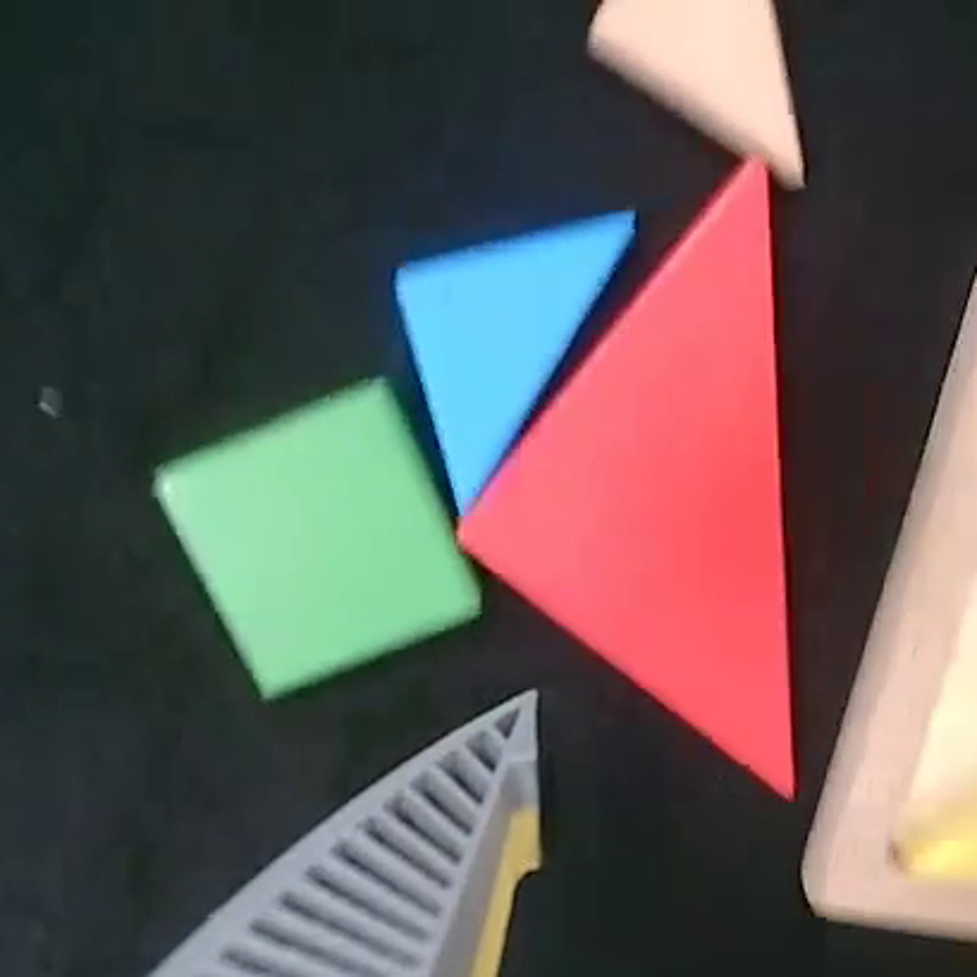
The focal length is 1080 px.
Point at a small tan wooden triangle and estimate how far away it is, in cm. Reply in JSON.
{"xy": [696, 60], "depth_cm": 14.5}
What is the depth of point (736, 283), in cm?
15.3
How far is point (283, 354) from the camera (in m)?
0.157
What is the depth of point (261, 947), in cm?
8.7
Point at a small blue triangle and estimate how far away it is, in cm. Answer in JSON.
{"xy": [505, 311], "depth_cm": 14.9}
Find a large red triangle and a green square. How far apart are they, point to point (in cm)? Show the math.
Large red triangle: pixel (672, 505), depth ≈ 16.0 cm
Green square: pixel (318, 538), depth ≈ 15.6 cm
Offset in the image plane ≈ 5.1 cm
Depth offset = 16.0 − 15.6 = 0.4 cm
Straight-line distance = √(offset in the image plane² + depth offset²) = √(5.1² + 0.4²) = 5.1 cm
